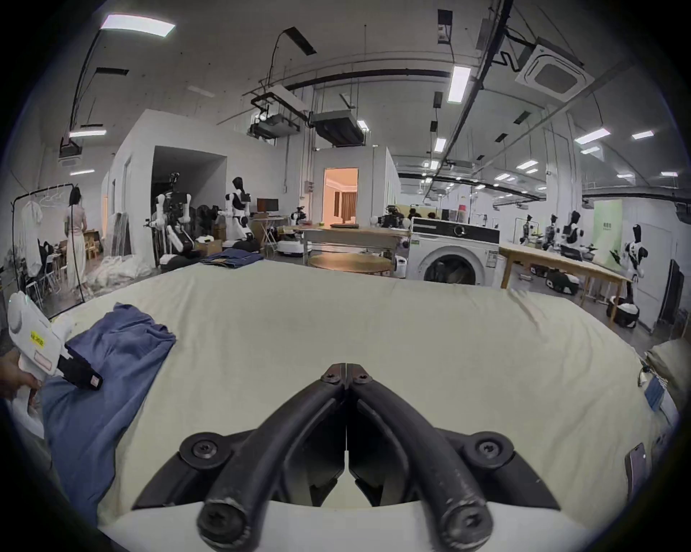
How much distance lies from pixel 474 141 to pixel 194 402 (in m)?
9.950

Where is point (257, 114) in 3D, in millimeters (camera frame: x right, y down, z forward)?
(-2536, -4669, 4328)

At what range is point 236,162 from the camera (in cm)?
420.4

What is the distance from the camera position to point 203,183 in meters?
4.251

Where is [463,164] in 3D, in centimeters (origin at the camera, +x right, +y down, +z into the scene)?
(470.5, -448.0, 652.8)

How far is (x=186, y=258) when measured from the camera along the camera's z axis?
84.58 inches

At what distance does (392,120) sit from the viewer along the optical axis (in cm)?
661.9

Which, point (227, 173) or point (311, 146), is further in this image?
point (311, 146)

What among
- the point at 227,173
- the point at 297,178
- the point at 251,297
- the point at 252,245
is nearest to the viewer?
the point at 251,297

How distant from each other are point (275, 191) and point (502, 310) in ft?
21.004

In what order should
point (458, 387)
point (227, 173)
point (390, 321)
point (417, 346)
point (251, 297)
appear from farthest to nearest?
point (227, 173)
point (251, 297)
point (390, 321)
point (417, 346)
point (458, 387)

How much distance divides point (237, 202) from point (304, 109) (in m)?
2.780

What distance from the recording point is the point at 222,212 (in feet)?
10.535

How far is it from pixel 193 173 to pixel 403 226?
18.551 ft

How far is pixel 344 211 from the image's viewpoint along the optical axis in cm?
675.3

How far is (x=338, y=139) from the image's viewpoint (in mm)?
5080

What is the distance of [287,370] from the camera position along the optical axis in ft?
1.014

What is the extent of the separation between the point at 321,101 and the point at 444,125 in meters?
4.874

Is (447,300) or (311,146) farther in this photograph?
(311,146)

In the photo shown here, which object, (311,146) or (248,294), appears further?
(311,146)

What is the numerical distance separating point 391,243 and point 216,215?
3.953 m

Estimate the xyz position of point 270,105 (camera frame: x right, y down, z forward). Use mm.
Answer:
(-2044, -4628, 4034)

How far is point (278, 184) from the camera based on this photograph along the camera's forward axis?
5762 mm
